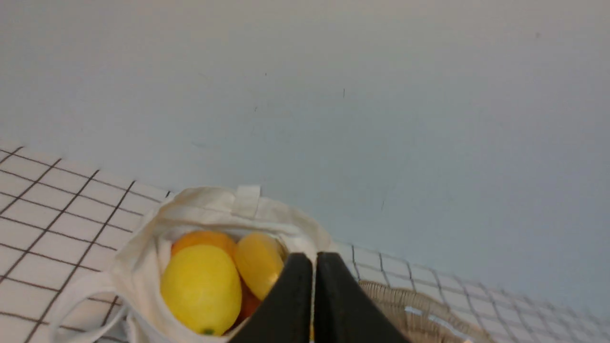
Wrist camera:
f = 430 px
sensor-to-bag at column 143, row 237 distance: 15.2 inches.
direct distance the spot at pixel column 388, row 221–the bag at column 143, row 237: 14.8 inches.
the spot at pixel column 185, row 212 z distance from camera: 16.6 inches.
